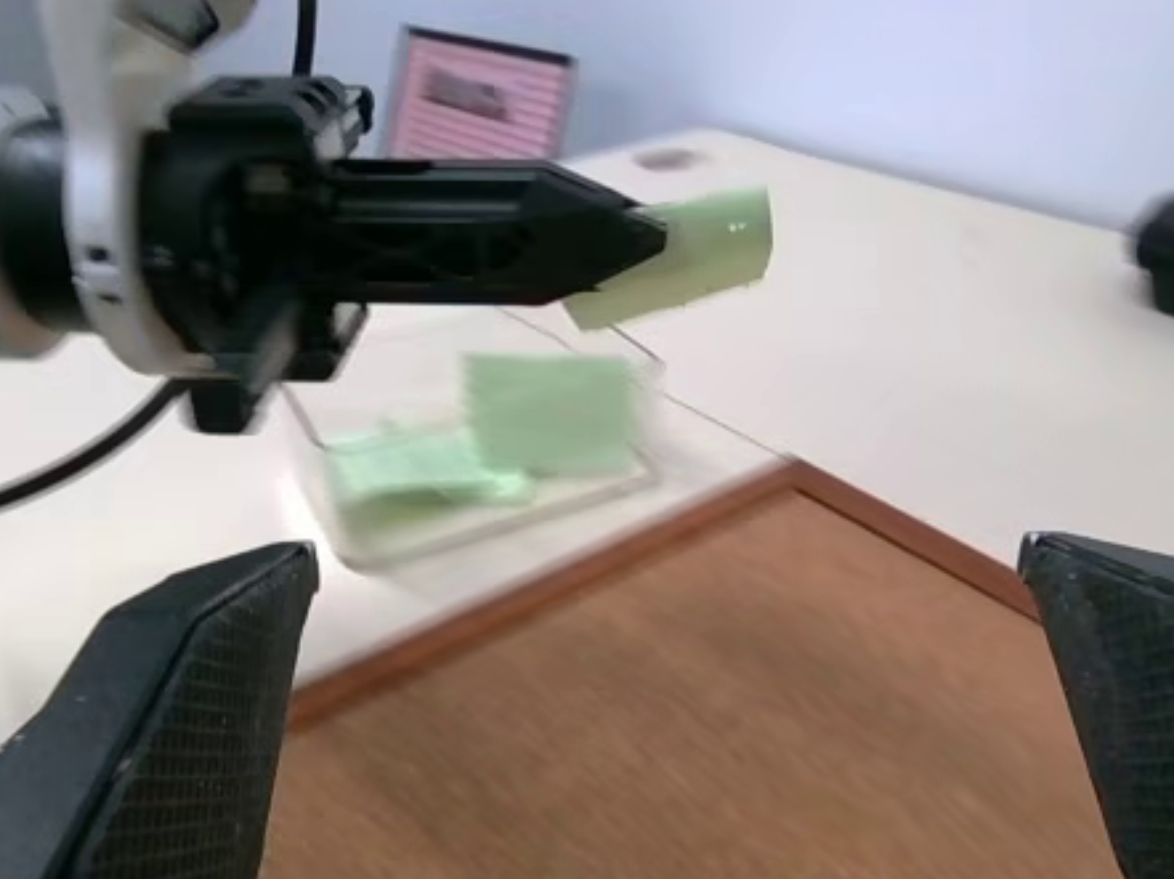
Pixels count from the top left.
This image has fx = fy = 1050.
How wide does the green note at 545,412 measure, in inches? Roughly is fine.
It measures about 3 inches.

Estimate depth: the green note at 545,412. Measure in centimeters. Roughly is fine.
It's roughly 44 centimeters from the lens.

